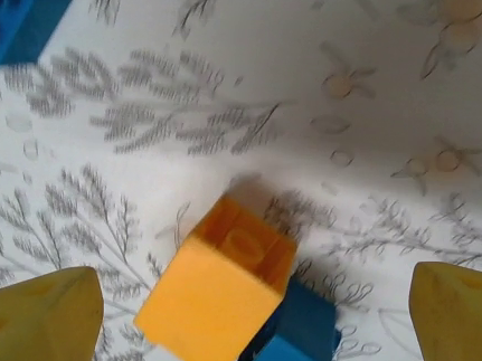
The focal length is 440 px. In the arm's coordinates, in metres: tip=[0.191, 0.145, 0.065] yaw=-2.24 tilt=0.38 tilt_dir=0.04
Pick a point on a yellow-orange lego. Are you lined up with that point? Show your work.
Yellow-orange lego: at (219, 287)
Spot straight below the gripper: (294, 200)
Gap right in the picture ≈ -0.015 m
Gap up in the picture ≈ -0.016 m
Picture right, in the arm's axes = (cos(yaw), sin(yaw)) = (cos(-2.24), sin(-2.24)) = (-0.620, -0.784)
Picture up, in the arm's axes = (-sin(yaw), cos(yaw)) = (0.784, -0.620)
Move = gap right × picture right + gap up × picture up = -0.015 × (-0.620, -0.784) + (-0.016) × (0.784, -0.620) = (-0.003, 0.022) m
Goal = tip + move = (0.191, 0.145) + (-0.003, 0.022) = (0.188, 0.167) m
Distance to move = √((-0.003)² + 0.022²) = 0.022 m
Lined up (within 0.02 m)? 0.022 ≥ 0.02, so no
